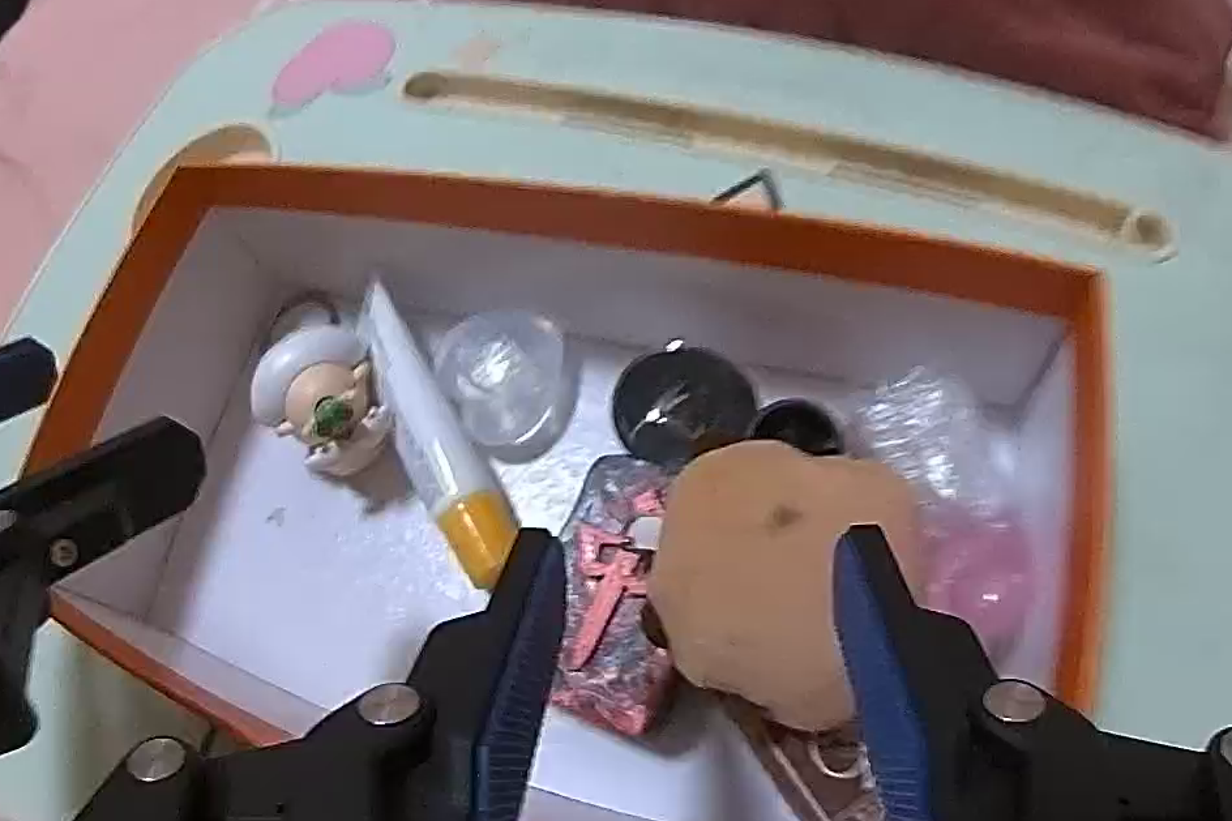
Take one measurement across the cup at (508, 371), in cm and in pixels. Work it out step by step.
Actual size ≈ 4.5 cm
Endpoints: (474, 314), (553, 445)
Apparent size = sqrt((553 - 474)^2 + (445 - 314)^2) = 153 px
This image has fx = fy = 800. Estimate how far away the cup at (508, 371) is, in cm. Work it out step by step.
Depth = focal length * actual size / apparent size = 800 * 4.5 / 153 = 23.5 cm
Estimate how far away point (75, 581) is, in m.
0.166
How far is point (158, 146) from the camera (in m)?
0.309
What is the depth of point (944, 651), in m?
0.085
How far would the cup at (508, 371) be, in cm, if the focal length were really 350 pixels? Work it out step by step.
Depth = focal length * actual size / apparent size = 350 * 4.5 / 153 = 10.3 cm
